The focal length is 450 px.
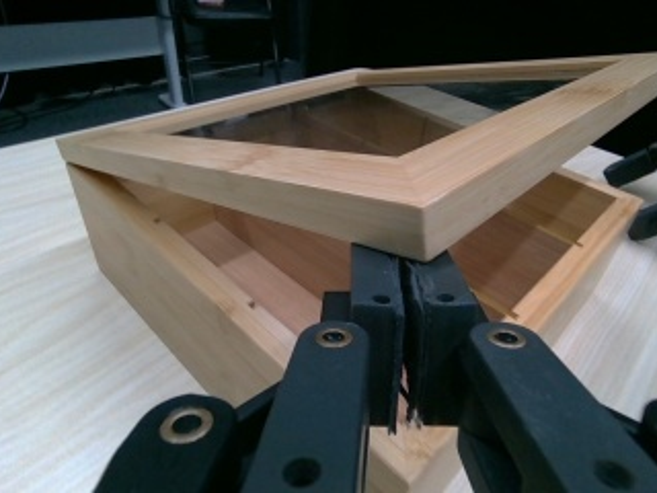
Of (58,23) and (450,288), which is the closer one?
(450,288)

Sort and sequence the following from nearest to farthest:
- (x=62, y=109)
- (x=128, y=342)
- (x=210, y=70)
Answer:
(x=128, y=342) < (x=62, y=109) < (x=210, y=70)

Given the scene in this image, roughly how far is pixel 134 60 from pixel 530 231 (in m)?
2.572

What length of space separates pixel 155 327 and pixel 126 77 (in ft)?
8.166

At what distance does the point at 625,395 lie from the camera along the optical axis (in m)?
0.227

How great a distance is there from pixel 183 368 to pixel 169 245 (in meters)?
0.074

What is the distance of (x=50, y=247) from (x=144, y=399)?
0.147 m

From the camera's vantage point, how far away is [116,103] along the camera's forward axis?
85.42 inches

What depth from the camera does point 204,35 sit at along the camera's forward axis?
2.561 m

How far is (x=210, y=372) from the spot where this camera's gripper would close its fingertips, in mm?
123

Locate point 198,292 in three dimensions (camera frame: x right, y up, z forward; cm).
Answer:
(-4.9, -1.8, 17.3)

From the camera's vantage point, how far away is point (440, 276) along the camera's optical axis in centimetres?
8.3

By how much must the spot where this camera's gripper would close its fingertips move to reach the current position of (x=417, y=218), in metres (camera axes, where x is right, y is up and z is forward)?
(0.000, 0.013, -0.029)

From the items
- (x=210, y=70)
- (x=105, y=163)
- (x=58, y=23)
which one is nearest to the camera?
(x=105, y=163)

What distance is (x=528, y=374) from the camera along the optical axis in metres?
0.061

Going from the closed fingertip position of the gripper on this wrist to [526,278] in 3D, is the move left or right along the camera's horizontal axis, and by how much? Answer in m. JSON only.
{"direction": "right", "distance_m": 0.091}

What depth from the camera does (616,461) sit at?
47mm

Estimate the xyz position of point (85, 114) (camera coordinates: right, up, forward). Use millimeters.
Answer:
(-1080, 590, 2042)

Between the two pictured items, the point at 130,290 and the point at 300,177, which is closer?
the point at 300,177

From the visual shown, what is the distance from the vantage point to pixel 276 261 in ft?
0.947

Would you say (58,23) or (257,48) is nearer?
(58,23)

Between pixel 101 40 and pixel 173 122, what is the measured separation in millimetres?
1920

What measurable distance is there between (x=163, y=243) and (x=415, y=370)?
0.466 ft

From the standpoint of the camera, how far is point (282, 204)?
117 mm

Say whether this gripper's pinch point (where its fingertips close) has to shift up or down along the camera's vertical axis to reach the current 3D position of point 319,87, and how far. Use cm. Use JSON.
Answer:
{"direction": "up", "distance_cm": 13.1}

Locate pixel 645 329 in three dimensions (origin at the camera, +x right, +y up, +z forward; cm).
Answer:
(19.9, -5.2, 26.6)

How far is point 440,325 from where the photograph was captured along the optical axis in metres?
0.075
